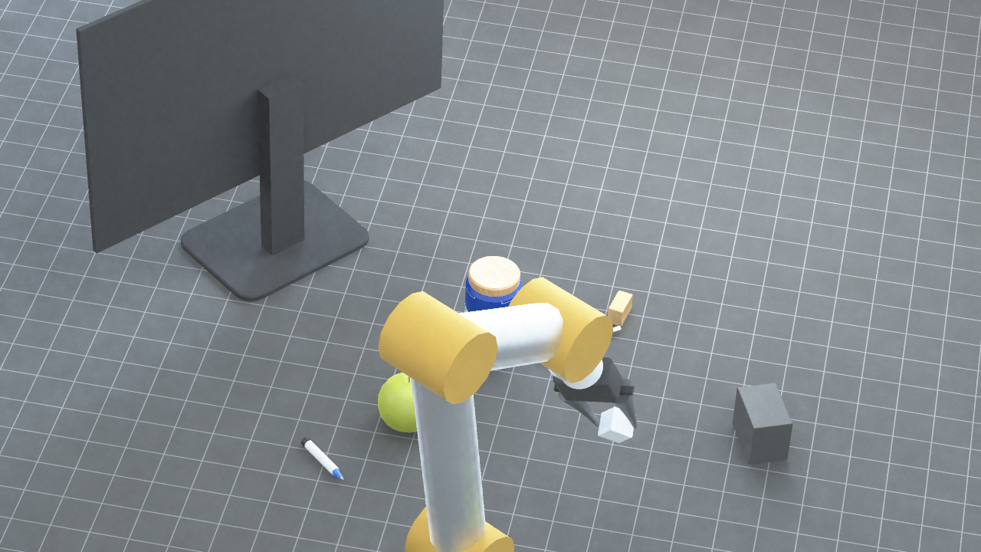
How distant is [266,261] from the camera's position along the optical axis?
148.11 inches

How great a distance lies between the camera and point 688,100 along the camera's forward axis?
408.0 centimetres

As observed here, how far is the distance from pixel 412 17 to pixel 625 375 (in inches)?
22.25

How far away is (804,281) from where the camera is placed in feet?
12.42

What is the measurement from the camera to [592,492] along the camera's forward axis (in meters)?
3.47

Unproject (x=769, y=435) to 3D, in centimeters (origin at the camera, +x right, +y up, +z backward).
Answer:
(35.2, -20.0, -348.9)

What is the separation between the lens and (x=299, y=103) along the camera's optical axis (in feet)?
11.93

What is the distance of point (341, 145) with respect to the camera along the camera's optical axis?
3971 mm

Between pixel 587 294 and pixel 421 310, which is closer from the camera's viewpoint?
pixel 421 310

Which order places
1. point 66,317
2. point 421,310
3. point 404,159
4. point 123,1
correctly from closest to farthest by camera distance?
1. point 421,310
2. point 66,317
3. point 404,159
4. point 123,1

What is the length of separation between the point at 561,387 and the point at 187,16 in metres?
0.68

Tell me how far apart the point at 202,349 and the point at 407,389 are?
313mm

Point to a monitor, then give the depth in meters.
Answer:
(241,119), 3.619 meters

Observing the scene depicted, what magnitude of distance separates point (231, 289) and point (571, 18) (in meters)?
0.80

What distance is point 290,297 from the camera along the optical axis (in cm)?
372.4

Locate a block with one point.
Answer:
[620, 307]

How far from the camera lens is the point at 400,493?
3458 millimetres

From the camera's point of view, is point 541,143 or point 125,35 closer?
point 125,35

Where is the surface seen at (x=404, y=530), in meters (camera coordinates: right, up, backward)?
(-0.106, -0.314, -3.410)
